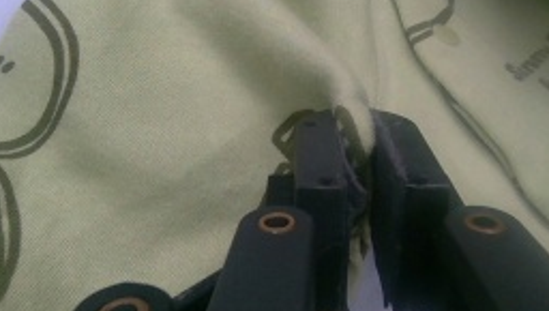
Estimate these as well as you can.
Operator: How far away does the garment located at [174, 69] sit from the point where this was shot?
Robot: 9.9 centimetres.
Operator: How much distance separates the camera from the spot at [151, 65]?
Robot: 9.8 centimetres.
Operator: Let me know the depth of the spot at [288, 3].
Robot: 11.6 centimetres.
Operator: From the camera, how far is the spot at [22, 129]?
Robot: 9.1 centimetres.
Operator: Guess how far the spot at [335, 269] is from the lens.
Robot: 7.9 centimetres.
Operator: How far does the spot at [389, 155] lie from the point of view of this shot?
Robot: 8.5 centimetres.
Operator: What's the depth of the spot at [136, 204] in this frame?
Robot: 9.0 centimetres.
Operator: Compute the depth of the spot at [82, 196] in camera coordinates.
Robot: 8.9 centimetres.
